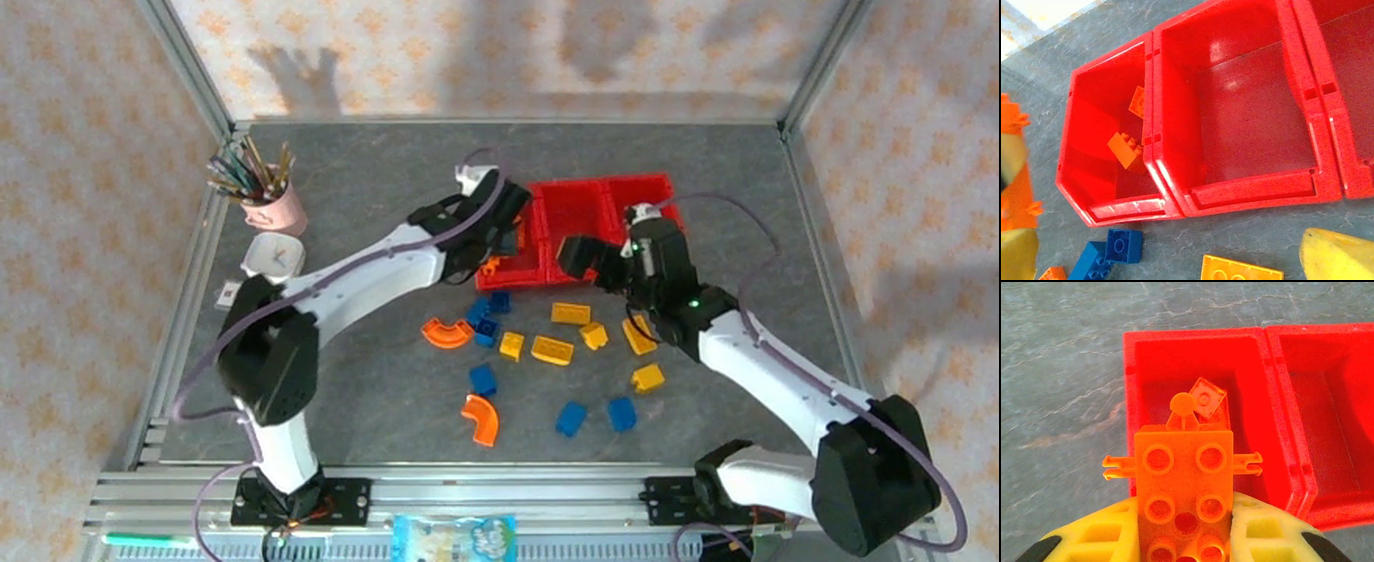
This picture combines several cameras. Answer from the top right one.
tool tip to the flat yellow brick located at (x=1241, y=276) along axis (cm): 6.9
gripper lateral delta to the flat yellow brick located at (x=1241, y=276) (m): right 0.057
